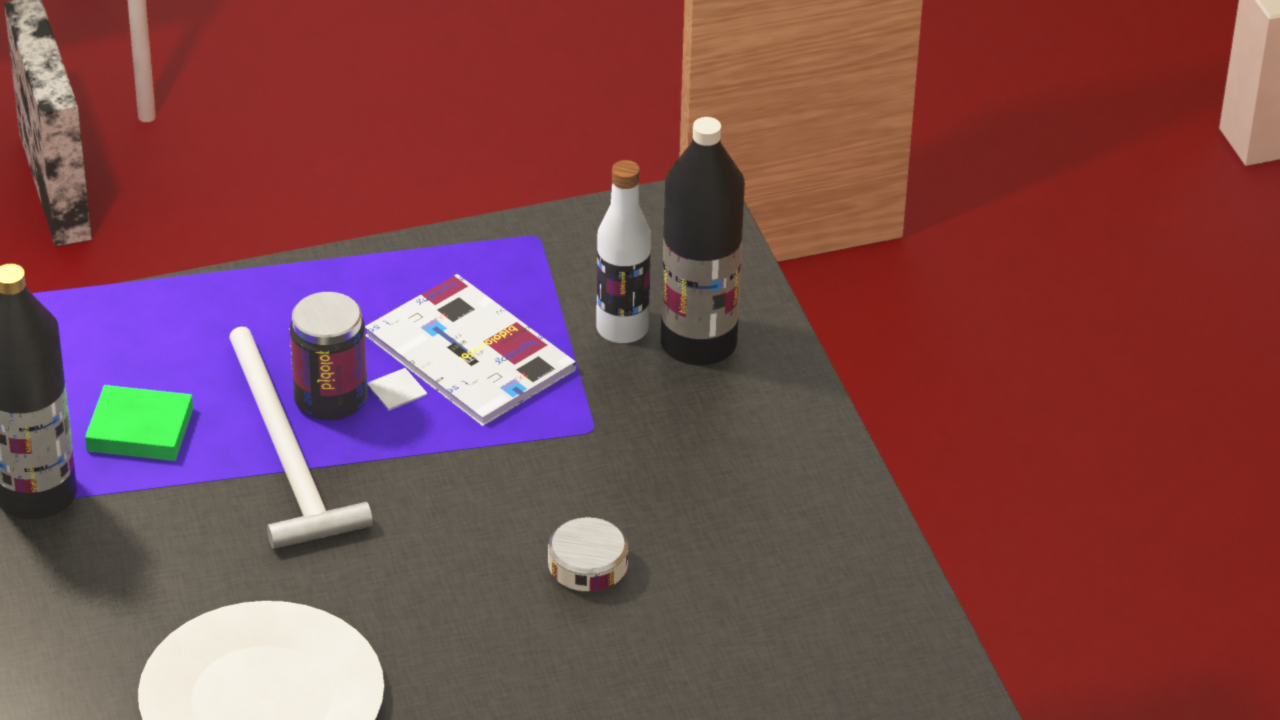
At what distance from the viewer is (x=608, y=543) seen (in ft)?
13.020

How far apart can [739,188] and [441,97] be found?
2.003m

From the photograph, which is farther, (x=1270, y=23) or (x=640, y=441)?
(x=1270, y=23)

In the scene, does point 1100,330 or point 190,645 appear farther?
point 1100,330

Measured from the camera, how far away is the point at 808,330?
4284mm

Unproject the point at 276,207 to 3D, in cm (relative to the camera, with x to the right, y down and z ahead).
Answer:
(-56.7, -23.8, 582.4)

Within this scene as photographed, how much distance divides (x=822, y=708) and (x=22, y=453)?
891 millimetres

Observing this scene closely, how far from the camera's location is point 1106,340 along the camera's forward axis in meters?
5.625

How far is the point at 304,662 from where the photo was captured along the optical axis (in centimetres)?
387.3

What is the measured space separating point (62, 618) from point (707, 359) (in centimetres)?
79.8

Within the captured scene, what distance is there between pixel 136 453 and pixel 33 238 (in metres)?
1.725

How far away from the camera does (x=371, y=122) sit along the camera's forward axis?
598.8cm

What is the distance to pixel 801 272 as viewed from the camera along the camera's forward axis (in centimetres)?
573.0

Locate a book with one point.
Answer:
(470, 349)

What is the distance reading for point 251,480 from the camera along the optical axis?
160.69 inches

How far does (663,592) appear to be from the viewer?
3965 millimetres

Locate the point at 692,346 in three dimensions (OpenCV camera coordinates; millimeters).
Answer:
(59, -15, 4218)

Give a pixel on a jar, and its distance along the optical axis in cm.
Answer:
(328, 356), 408.4 cm

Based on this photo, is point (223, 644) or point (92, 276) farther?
point (92, 276)
